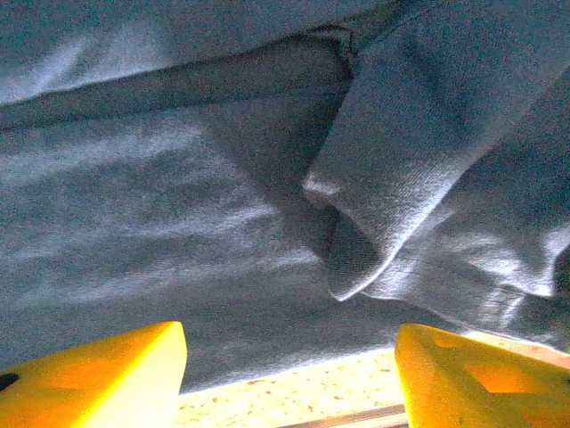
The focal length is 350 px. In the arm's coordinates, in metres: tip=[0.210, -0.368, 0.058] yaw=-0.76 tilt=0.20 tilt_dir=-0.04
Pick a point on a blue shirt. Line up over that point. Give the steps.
Blue shirt: pixel (178, 205)
Spot straight below the gripper: (273, 263)
Gap right in the image ≈ -0.033 m
Gap up in the image ≈ 0.026 m
Image right, in the arm's axes = (cos(yaw), sin(yaw)) = (cos(-0.76), sin(-0.76)) = (0.725, -0.689)
Image up, in the arm's axes = (-sin(yaw), cos(yaw)) = (0.689, 0.725)
Move = gap right × image right + gap up × image up = -0.033 × (0.725, -0.689) + 0.026 × (0.689, 0.725) = (-0.006, 0.042) m
Target = tip + move = (0.210, -0.368) + (-0.006, 0.042) = (0.204, -0.326) m
Length of the move = √((-0.006)² + 0.042²) = 0.042 m
Already lined up (within 0.02 m)? 0.042 ≥ 0.02, so no
